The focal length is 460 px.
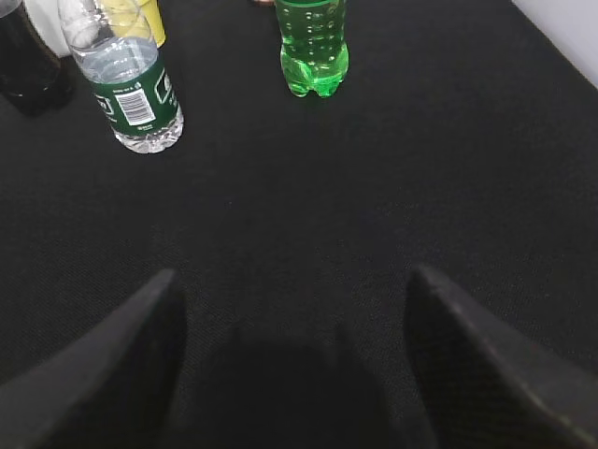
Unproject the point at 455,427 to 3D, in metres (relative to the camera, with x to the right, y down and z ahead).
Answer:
(0.030, 0.043, 0.091)

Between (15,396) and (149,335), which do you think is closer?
(15,396)

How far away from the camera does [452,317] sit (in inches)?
3.61

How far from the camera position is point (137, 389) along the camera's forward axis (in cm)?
8.8

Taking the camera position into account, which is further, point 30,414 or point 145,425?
point 145,425

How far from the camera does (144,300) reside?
98mm

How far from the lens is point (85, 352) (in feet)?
0.262

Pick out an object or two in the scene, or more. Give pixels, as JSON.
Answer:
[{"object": "green bottle", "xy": [313, 45]}]

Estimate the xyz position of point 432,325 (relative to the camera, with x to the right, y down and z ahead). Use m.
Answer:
(0.029, 0.026, 0.101)

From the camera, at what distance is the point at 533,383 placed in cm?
6.9

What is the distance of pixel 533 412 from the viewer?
0.203 ft

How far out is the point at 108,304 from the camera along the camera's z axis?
1.123 ft

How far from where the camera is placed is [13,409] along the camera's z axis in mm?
63
